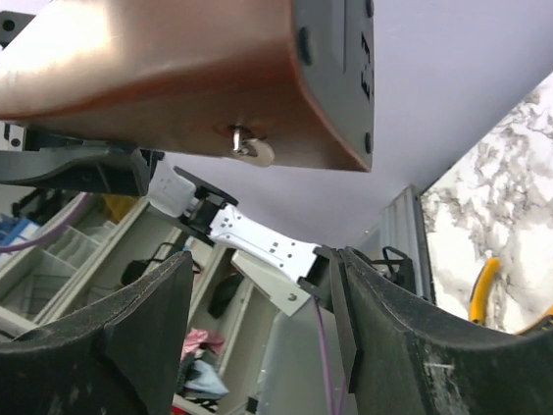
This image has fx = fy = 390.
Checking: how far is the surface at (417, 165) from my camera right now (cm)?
71.4 centimeters
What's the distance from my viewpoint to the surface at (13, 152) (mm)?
241 millimeters
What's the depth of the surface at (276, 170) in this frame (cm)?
79.2 centimeters
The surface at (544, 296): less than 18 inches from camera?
yes
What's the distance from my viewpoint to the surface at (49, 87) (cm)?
16.1 centimeters
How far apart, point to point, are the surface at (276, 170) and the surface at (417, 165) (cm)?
27.3 centimeters
